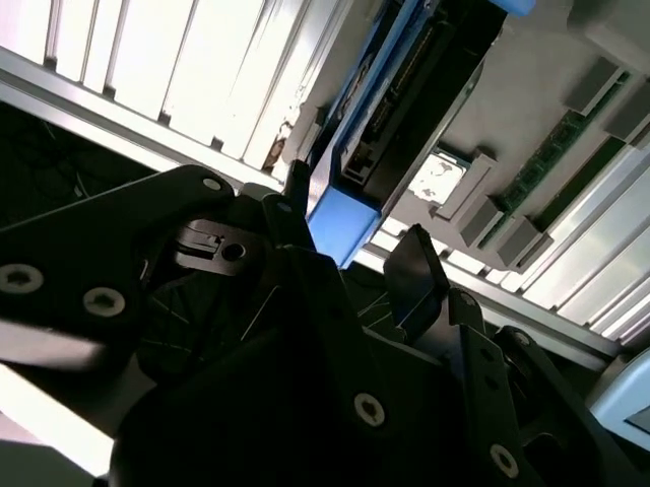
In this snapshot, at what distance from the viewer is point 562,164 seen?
279 mm

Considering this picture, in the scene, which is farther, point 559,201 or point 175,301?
point 175,301

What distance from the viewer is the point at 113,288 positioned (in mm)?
67

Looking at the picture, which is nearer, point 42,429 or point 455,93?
point 42,429

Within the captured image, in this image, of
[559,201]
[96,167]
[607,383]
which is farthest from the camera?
[96,167]

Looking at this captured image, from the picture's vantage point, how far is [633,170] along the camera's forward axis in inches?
11.42

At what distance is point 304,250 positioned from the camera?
0.096 metres

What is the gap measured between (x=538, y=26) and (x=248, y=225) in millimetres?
236

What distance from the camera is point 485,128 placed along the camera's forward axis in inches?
10.57

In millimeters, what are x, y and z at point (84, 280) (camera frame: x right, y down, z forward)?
(-39, 6, 66)

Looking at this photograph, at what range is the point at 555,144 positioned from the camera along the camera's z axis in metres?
0.261

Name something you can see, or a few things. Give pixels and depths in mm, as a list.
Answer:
- disk [405,102]: 122 mm

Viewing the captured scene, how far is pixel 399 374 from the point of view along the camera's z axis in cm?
8.4

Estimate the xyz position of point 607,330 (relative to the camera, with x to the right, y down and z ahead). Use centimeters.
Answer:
(26.2, 8.2, 36.6)

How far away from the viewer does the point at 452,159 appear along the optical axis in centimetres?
27.1

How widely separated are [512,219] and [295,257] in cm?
23.2

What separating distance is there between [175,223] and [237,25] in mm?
209

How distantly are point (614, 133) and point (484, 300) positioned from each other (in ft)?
0.537
